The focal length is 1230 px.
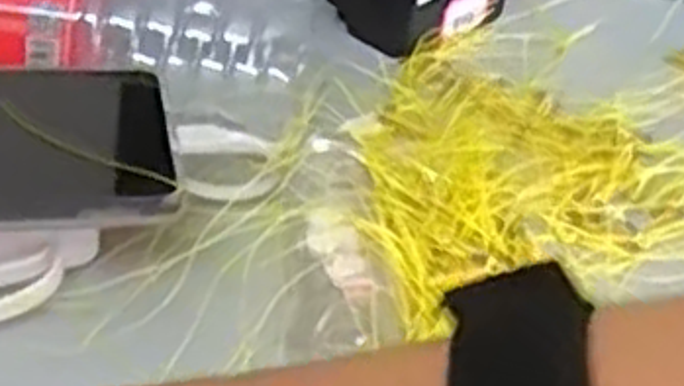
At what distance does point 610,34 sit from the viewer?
0.55 m

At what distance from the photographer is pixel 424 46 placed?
522mm

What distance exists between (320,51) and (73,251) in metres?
0.12

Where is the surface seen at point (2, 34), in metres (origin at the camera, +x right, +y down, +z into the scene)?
(-0.121, -0.057, 0.435)

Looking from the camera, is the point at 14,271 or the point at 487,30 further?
the point at 487,30

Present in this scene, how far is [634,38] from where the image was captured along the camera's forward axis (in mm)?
547

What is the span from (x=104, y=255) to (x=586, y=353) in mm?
261

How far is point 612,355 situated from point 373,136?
298 millimetres

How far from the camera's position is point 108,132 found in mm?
452

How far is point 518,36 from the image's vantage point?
0.54 m

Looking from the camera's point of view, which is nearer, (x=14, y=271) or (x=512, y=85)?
(x=14, y=271)

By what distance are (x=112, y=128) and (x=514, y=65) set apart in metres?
0.17

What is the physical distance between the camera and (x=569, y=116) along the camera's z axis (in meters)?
0.49

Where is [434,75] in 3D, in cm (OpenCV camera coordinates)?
(3.8, -4.9, 50.7)

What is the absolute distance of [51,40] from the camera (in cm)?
42.8

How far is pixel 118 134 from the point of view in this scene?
45.2 centimetres

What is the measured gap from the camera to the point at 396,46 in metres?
0.52

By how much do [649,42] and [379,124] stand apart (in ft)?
0.49

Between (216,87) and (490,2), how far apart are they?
5.46 inches

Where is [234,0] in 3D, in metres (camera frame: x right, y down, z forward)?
(-0.040, -0.072, 0.456)
